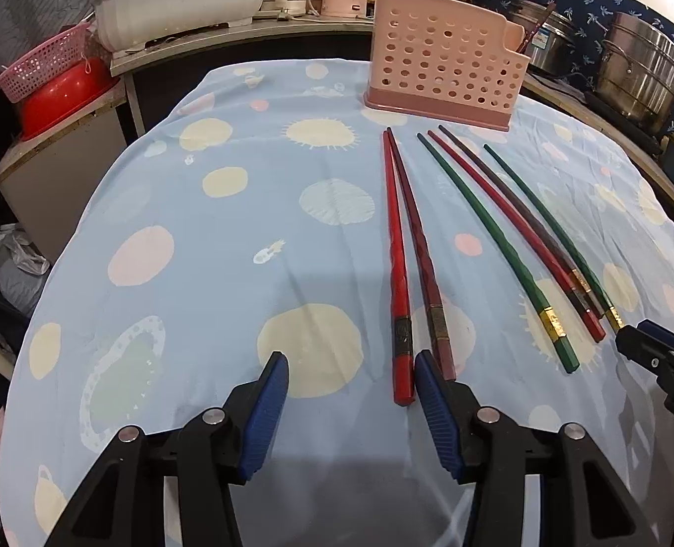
[INFO] the dark red chopstick located at column 421, row 263 distance from viewpoint (cm): 16.5
[INFO] distance from camera to point column 179, row 394 (cm): 10.9
[INFO] point column 586, row 285 depth (cm): 15.9
[INFO] camera range to point column 186, row 251 (cm): 15.9
[INFO] farther from lens, point column 472, row 287 or point column 486, row 118: point column 486, row 118
[INFO] point column 551, row 417 camera range (cm): 11.0
